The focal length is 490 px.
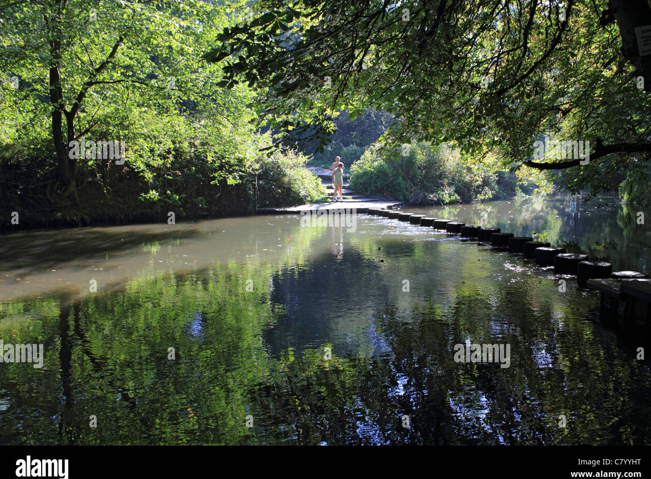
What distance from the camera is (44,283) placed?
9.60 m

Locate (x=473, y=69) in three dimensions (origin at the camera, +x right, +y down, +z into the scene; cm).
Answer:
(280, -323, 927)

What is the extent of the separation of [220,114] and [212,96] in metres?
0.84

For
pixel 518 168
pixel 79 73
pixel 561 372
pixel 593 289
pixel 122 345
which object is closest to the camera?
pixel 561 372

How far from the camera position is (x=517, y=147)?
1035cm

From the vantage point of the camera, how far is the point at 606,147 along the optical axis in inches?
328

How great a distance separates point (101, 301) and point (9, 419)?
4306 mm

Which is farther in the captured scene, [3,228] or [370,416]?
[3,228]

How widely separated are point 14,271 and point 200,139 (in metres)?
14.7

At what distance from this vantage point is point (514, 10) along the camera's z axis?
1233 cm

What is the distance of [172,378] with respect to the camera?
16.2 feet

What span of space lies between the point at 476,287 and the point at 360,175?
26.6 metres

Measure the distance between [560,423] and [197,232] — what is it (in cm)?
1638

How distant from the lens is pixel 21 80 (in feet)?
67.4

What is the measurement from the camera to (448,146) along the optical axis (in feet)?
116

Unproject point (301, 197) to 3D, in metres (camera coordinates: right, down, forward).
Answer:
(-1.46, -2.52, 29.15)

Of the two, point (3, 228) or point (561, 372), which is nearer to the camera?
point (561, 372)

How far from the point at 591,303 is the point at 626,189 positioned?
1677 cm

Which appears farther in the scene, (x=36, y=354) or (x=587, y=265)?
(x=587, y=265)

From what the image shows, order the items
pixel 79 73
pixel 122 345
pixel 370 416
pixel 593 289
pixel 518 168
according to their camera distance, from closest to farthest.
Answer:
pixel 370 416, pixel 122 345, pixel 593 289, pixel 518 168, pixel 79 73

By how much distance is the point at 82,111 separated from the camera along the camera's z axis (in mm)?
19908

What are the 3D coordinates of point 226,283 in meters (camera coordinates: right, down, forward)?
(-1.93, 0.85, 9.52)
